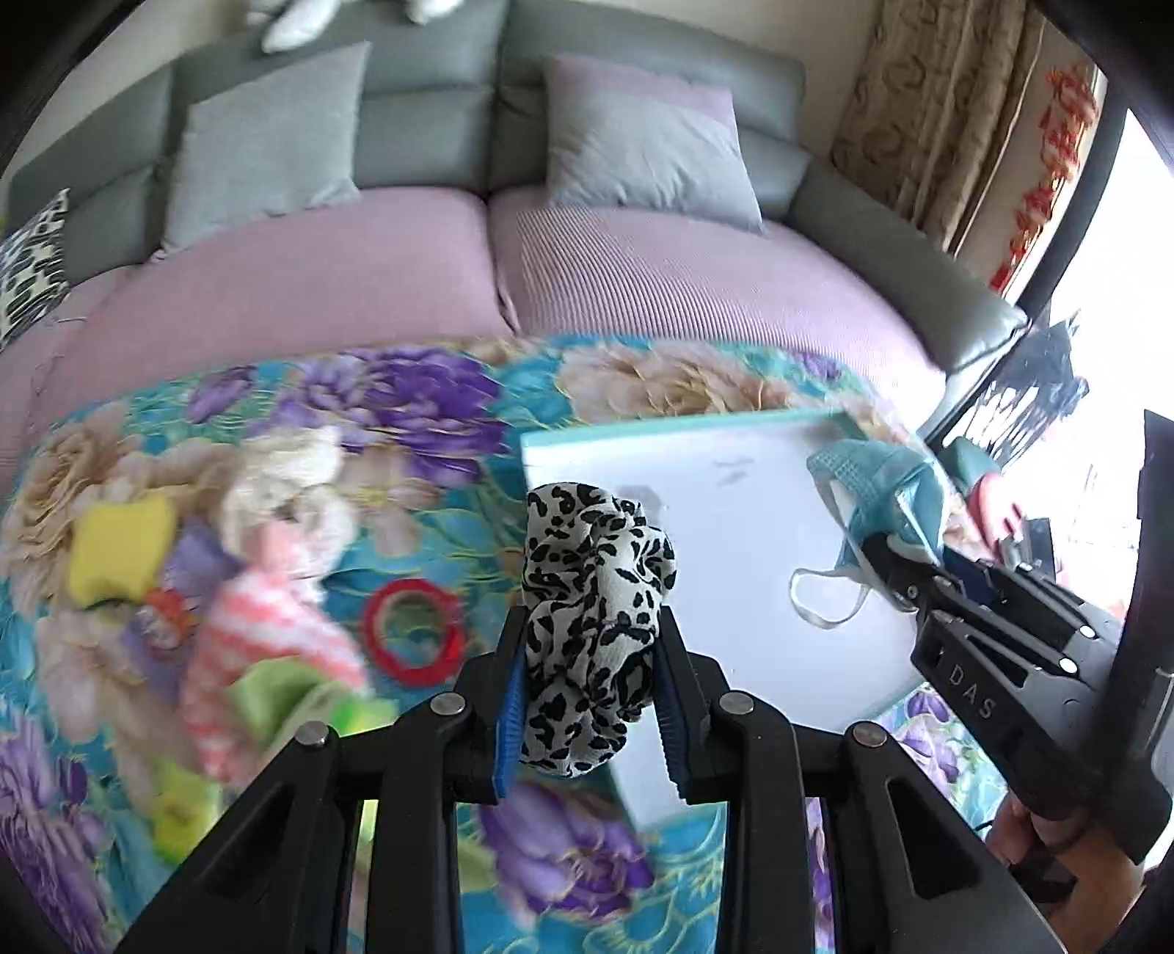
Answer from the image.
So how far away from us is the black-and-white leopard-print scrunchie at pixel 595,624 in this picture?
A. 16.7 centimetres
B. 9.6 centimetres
B
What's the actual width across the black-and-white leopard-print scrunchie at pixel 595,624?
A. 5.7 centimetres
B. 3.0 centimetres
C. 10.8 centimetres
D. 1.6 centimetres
B
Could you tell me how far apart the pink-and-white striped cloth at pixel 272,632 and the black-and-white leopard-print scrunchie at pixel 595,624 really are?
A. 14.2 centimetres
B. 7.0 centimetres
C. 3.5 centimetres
A
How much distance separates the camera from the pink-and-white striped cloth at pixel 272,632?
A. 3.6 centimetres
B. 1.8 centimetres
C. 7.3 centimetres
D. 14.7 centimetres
D
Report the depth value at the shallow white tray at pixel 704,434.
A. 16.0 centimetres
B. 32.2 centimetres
B
